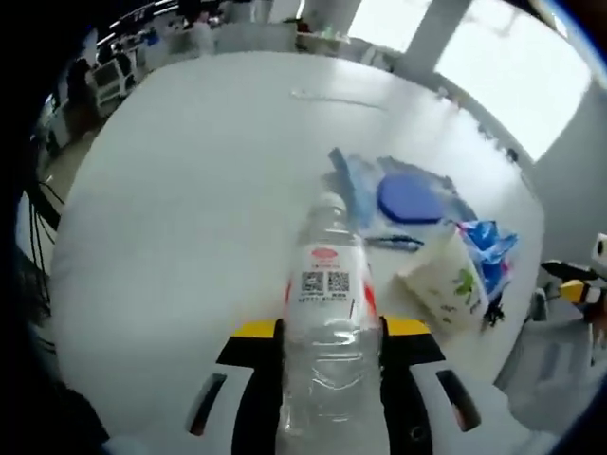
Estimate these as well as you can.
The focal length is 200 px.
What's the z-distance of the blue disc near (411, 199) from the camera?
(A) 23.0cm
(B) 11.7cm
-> A
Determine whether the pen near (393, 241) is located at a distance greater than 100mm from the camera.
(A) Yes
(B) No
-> A
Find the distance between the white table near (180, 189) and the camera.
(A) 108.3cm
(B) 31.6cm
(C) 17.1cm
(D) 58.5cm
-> C
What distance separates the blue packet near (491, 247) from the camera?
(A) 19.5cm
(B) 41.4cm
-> A
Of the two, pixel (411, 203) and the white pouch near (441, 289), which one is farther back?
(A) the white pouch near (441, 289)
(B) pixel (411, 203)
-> B
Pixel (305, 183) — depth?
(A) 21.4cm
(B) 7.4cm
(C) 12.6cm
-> A
